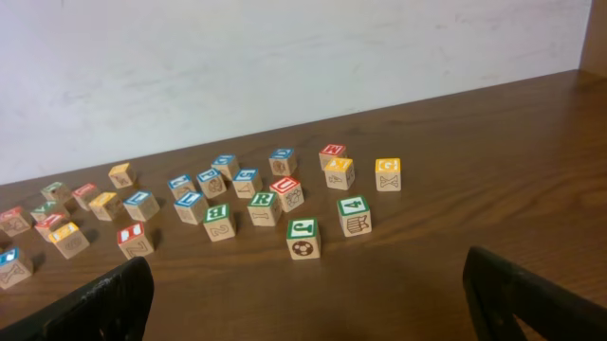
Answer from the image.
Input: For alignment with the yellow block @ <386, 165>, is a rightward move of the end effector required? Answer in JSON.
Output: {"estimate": true}
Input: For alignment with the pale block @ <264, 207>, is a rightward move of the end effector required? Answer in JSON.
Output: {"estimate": false}
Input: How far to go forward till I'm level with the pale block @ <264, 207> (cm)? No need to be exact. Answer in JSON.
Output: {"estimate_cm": 24}
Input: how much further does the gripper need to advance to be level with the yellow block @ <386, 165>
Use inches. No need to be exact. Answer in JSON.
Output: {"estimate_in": 11}
